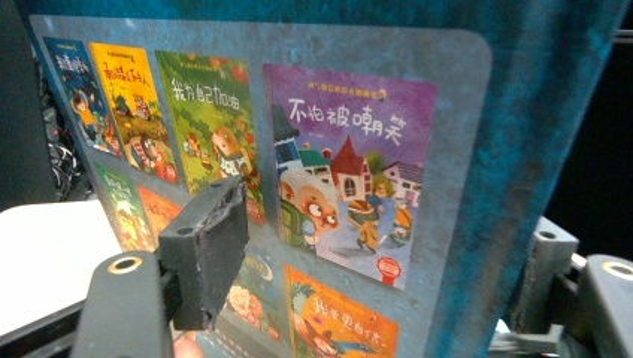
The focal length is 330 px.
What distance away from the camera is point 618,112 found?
1.044m

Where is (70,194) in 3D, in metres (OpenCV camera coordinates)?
(-1.141, 0.069, 1.487)

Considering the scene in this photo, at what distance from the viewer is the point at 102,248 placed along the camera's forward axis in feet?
1.272

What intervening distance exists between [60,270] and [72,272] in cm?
1.3

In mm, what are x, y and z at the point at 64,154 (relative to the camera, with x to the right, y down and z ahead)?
(-1179, -119, 1500)

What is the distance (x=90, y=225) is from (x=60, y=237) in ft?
0.115

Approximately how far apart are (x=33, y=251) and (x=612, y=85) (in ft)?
4.959

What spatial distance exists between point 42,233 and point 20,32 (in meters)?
1.087

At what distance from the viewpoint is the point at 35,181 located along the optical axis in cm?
125.2

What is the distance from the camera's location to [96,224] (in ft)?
1.410

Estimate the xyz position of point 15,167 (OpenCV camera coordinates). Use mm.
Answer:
(-1134, -45, 1209)

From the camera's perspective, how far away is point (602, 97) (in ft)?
3.556

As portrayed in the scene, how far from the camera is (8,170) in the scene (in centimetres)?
120.1

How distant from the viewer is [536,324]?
85mm

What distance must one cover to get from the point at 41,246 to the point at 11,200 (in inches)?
48.13

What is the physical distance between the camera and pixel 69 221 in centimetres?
42.6

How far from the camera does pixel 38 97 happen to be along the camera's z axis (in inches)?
45.51
